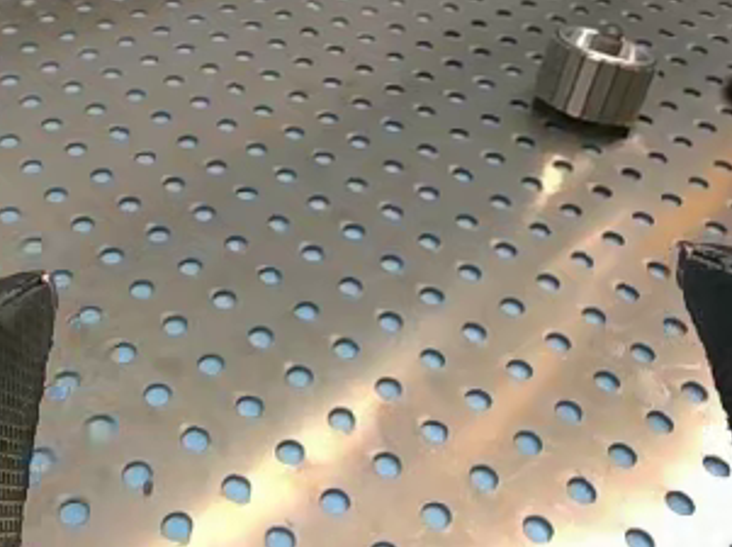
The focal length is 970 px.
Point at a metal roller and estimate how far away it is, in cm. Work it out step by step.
Position in the image: (597, 74)
Edge pixels: (542, 57), (646, 91)
Size in pixels = sqrt((646 - 542)**2 + (91 - 57)**2) = 109 px
Physical size ~ 3.4 cm
Distance from the camera = focal length * physical size / size in pixels = 970 * 3.4 / 109 = 30.3 cm
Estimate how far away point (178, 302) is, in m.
0.242
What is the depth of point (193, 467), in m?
0.205
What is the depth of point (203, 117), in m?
0.305
